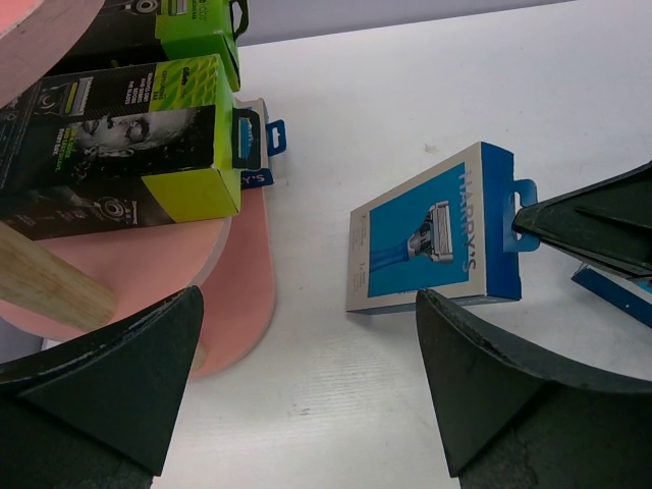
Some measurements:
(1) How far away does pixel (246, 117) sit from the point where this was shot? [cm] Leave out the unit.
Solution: 28
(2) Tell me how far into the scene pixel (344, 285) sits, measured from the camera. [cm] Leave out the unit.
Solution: 45
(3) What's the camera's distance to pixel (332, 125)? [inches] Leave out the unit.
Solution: 22
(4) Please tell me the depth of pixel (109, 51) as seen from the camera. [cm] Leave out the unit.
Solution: 28
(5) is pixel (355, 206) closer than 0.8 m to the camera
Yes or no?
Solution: yes
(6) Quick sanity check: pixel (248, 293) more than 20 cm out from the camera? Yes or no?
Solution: yes
